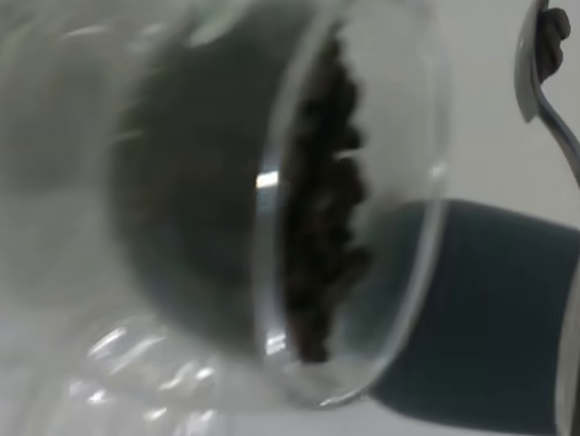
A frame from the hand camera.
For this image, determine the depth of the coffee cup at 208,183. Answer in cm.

I'd estimate 17.9 centimeters.

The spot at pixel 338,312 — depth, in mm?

206 millimeters or so.

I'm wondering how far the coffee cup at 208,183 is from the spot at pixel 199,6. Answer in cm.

Best guess: 10.3 centimeters.

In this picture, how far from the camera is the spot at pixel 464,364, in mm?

The spot at pixel 464,364 sits about 356 millimeters away.

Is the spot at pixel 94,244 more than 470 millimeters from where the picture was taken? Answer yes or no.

No

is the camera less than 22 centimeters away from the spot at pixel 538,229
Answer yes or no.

No

